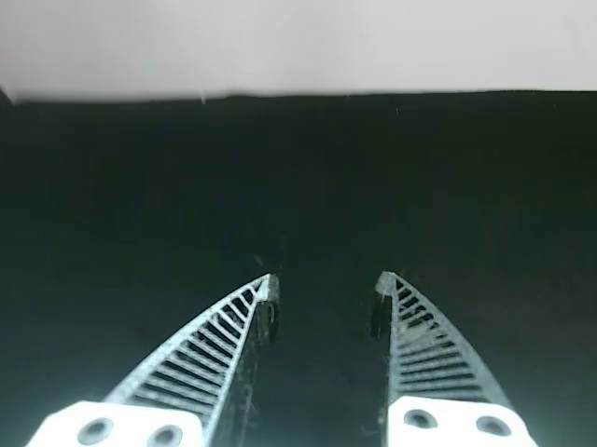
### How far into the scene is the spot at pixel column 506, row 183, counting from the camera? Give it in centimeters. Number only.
36.6

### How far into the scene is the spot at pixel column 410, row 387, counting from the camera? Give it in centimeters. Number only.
8.9

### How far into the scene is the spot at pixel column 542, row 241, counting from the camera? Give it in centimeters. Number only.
32.8

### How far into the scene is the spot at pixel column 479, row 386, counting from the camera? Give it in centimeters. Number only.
8.7

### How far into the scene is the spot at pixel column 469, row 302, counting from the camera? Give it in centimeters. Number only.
31.4

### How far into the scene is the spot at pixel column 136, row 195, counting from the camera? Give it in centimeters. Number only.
46.4

